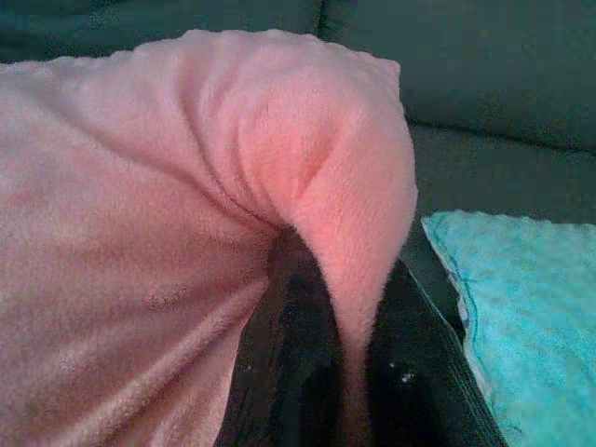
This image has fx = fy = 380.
**Question:** How far back from the lens is the pillow at pixel (186, 186)? No need to be exact.
**Answer:** 10 cm.

**Question:** Which of the spot at (290, 335) and the spot at (60, 89) is at the greater distance from the camera?
**Answer:** The spot at (60, 89).

**Question:** Which one is closer to the lens, the spot at (104, 63) or the spot at (486, 243), in this image?
**Answer:** The spot at (104, 63).

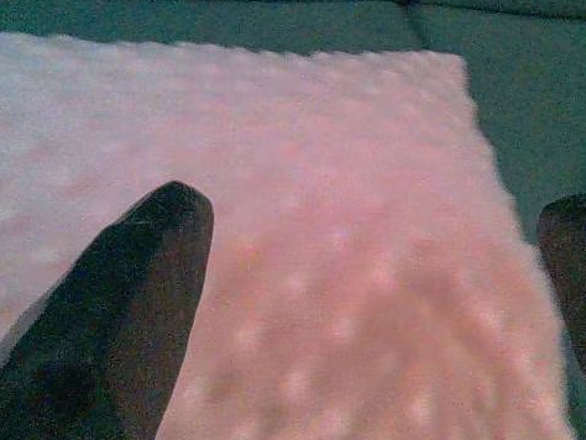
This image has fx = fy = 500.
**Question:** How far back from the lens is the spot at (566, 262)? No need to be exact.
**Answer:** 9 cm.

**Question:** Which of the spot at (527, 5) and the spot at (148, 340) is at the greater distance from the camera?
**Answer:** The spot at (527, 5).

**Question:** Which one is closer to the lens, the spot at (524, 137) or the spot at (444, 30), in this image?
**Answer:** The spot at (524, 137).

